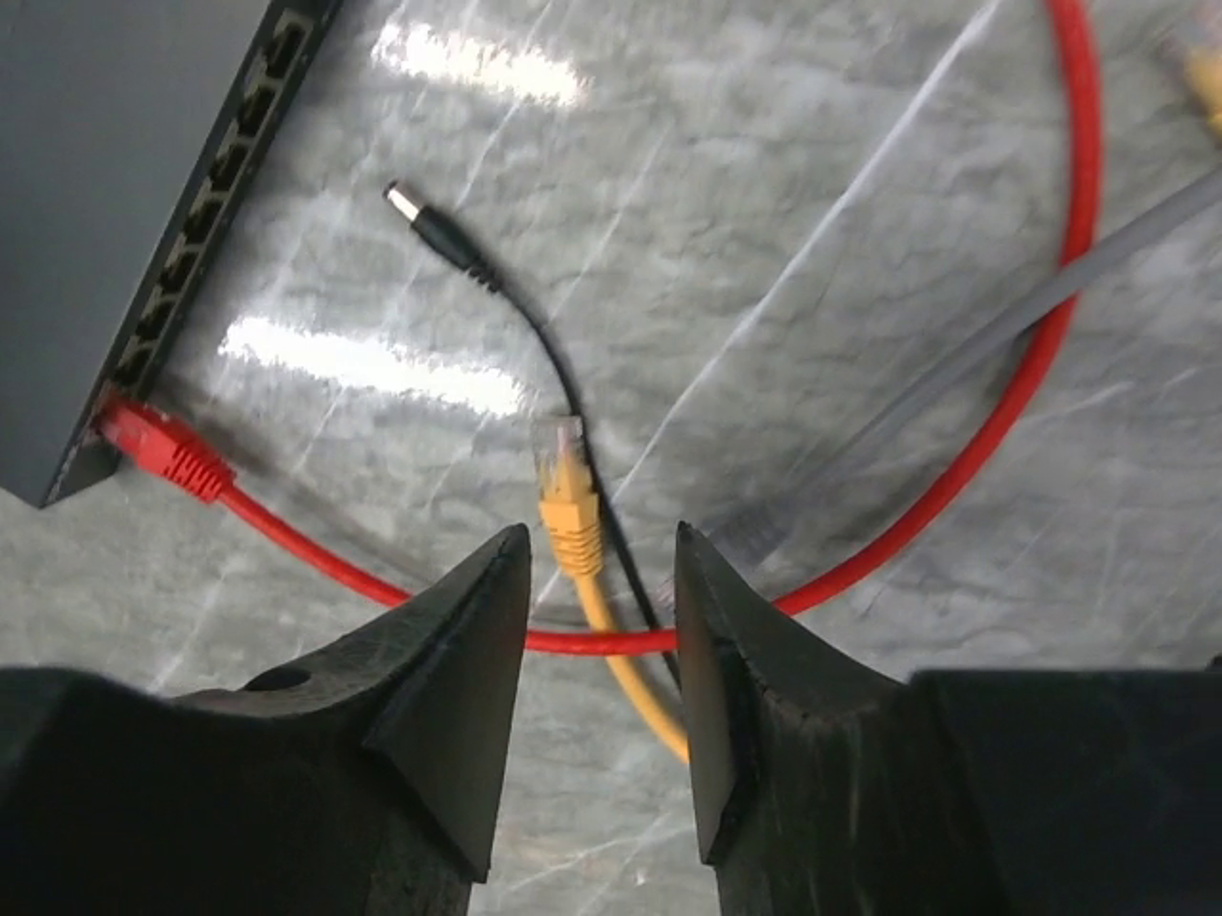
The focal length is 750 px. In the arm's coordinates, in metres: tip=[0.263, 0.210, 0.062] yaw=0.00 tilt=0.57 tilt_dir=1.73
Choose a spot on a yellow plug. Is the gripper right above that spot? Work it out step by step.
Yellow plug: pixel (566, 485)
Where the gripper would land: (628, 463)
Offset right in the image ≈ -0.015 m
Offset up in the image ≈ -0.003 m
Image right, in the arm's axes = (cos(yaw), sin(yaw)) = (cos(0.00), sin(0.00)) = (1.000, 0.000)
Image up, in the arm's axes = (-sin(yaw), cos(yaw)) = (0.000, 1.000)
Move = offset right × image right + offset up × image up = -0.015 × (1.000, 0.000) + (-0.003) × (0.000, 1.000) = (-0.015, -0.003) m
Target = tip + move = (0.263, 0.210) + (-0.015, -0.003) = (0.248, 0.207) m
Distance to move = √((-0.015)² + (-0.003)²) = 0.015 m
Lined up (within 0.02 m)? 0.015 < 0.02, so yes
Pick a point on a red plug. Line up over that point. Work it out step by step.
Red plug: pixel (163, 447)
Where the gripper would land: (628, 463)
Offset right in the image ≈ -0.118 m
Offset up in the image ≈ 0.007 m
Image right, in the arm's axes = (cos(yaw), sin(yaw)) = (cos(0.00), sin(0.00)) = (1.000, 0.000)
Image up, in the arm's axes = (-sin(yaw), cos(yaw)) = (0.000, 1.000)
Move = offset right × image right + offset up × image up = -0.118 × (1.000, 0.000) + 0.007 × (0.000, 1.000) = (-0.118, 0.007) m
Target = tip + move = (0.263, 0.210) + (-0.118, 0.007) = (0.145, 0.217) m
Distance to move = √((-0.118)² + 0.007²) = 0.118 m
Lined up already (within 0.02 m)? 0.118 ≥ 0.02, so no
